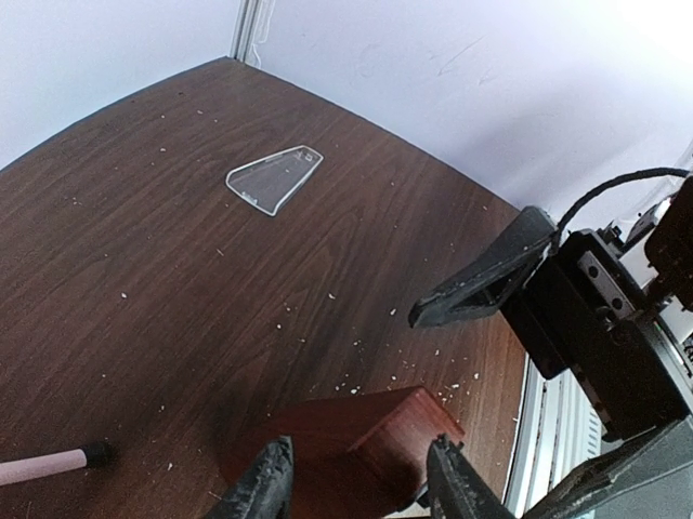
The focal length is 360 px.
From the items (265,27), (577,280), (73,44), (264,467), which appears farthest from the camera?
(265,27)

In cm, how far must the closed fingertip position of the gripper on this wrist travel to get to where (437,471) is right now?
2.4

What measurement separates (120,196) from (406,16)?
540 mm

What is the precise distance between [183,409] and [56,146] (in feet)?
1.301

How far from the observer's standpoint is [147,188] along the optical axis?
37.0 centimetres

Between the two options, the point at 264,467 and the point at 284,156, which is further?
the point at 284,156

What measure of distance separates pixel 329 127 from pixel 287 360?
0.411 m

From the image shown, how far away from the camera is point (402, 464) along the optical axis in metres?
0.098

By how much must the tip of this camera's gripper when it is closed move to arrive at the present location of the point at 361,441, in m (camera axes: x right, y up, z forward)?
(0.000, 0.002, 0.006)

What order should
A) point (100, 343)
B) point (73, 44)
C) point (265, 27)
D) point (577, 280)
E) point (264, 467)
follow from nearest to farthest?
point (264, 467), point (577, 280), point (100, 343), point (73, 44), point (265, 27)

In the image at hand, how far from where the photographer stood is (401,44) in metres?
0.569

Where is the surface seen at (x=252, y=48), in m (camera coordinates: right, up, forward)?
(-0.223, 0.479, 0.662)

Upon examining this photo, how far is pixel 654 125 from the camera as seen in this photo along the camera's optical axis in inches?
18.11

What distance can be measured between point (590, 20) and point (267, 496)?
691 millimetres

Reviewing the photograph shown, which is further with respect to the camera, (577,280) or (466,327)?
(466,327)

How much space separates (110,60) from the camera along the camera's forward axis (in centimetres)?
39.2

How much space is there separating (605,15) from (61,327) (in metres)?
0.817

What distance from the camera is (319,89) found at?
2.251ft

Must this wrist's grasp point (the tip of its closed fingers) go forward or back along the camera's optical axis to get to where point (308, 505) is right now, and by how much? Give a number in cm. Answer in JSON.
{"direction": "forward", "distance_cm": 2.5}

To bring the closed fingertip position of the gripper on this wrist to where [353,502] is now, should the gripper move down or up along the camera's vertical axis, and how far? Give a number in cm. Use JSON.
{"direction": "down", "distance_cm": 2.2}

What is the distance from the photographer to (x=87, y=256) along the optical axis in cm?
29.4

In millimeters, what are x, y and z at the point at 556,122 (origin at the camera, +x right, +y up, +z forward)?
(354, 263, 545)

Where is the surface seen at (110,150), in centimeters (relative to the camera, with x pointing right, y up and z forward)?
(-32.0, 15.6, 38.3)

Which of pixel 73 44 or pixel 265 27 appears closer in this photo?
pixel 73 44

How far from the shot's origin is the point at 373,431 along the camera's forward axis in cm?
10.2

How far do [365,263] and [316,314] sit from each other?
9.4cm

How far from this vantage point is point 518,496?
29.5 cm
